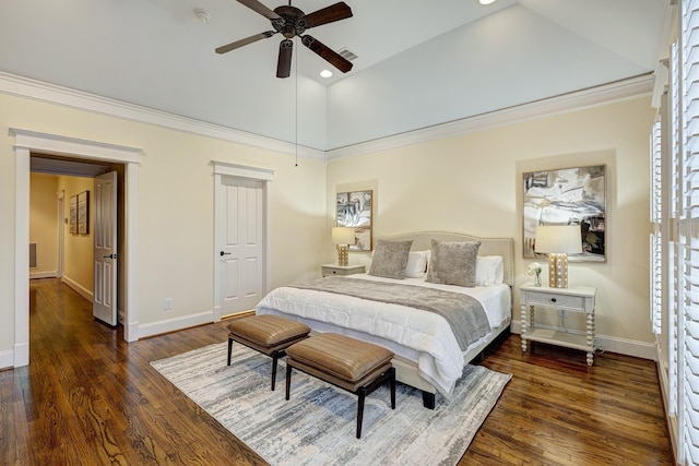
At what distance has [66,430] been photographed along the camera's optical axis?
217 cm

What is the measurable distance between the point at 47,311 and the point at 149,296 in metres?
2.58

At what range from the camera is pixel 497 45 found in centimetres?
340

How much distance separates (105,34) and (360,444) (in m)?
4.14

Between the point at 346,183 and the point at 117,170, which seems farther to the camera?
the point at 346,183

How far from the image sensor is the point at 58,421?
227cm

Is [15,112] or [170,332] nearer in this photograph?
[15,112]

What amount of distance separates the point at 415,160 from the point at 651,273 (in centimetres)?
304

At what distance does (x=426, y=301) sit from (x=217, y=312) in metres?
3.21

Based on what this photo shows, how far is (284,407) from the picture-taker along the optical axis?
2.45m

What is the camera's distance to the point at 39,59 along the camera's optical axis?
3121 millimetres

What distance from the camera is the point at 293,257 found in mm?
5762

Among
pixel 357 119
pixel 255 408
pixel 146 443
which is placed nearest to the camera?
pixel 146 443

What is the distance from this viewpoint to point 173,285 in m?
4.29

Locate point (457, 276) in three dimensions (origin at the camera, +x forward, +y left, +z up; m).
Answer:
(3.67, -1.20, -0.49)

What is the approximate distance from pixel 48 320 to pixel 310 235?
13.2ft

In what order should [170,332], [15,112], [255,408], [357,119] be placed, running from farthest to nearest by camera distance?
[357,119], [170,332], [15,112], [255,408]

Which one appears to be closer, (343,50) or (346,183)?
(343,50)

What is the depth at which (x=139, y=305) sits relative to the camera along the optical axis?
3994 mm

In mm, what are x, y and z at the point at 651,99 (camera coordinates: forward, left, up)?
(3197, -2947, 1300)

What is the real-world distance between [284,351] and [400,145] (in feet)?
11.8

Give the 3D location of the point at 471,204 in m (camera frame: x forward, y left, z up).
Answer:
(4.41, -1.64, 0.38)

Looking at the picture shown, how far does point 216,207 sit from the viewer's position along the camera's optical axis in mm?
4707
